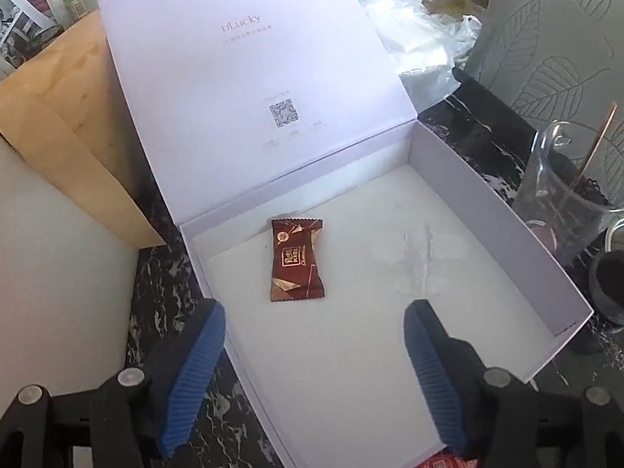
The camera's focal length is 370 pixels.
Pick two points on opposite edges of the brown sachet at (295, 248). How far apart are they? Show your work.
Real span ≈ 6.9 cm
Edge pixels: (295, 218), (297, 299)
Span in pixels = sqrt((297 - 295)^2 + (299 - 218)^2) = 81 px
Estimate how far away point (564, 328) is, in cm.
22.5
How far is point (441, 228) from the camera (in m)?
0.31
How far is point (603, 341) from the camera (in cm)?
22.9
